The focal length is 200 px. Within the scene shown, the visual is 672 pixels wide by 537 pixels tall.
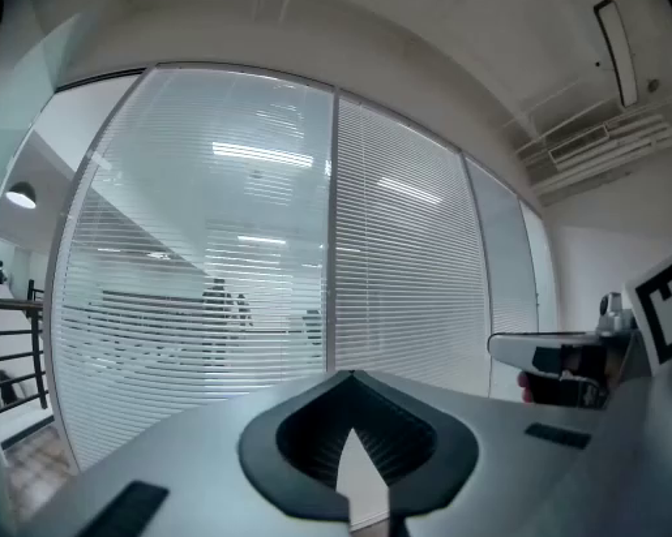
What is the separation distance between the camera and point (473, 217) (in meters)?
1.019

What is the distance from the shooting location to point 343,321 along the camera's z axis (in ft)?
2.221

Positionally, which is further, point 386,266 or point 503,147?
point 503,147

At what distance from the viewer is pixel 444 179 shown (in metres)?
0.983

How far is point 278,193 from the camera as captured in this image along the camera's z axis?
671 mm

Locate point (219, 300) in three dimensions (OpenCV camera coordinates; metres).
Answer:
(-0.361, 0.095, 0.564)

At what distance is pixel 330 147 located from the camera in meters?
0.766

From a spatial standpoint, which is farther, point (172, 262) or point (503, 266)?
point (503, 266)

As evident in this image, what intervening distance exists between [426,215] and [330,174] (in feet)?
1.604

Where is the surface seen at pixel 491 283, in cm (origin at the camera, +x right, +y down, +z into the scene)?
(92.0, 7.9, 97.2)

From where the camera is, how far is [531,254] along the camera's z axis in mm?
1210

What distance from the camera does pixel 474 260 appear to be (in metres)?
0.965

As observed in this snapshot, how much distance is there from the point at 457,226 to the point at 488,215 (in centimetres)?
37.5

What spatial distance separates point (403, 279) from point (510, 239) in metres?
1.068

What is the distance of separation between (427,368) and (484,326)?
49.7cm

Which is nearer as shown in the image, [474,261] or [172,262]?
[172,262]

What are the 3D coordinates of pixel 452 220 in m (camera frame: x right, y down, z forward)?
(0.618, -0.264, 0.945)

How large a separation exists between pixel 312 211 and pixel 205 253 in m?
0.384

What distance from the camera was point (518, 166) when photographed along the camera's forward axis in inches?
54.46

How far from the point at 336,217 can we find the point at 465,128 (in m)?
1.372

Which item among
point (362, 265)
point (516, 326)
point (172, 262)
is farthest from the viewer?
point (516, 326)

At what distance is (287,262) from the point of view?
0.649 m

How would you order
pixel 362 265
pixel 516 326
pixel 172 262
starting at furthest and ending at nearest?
pixel 516 326 > pixel 362 265 > pixel 172 262
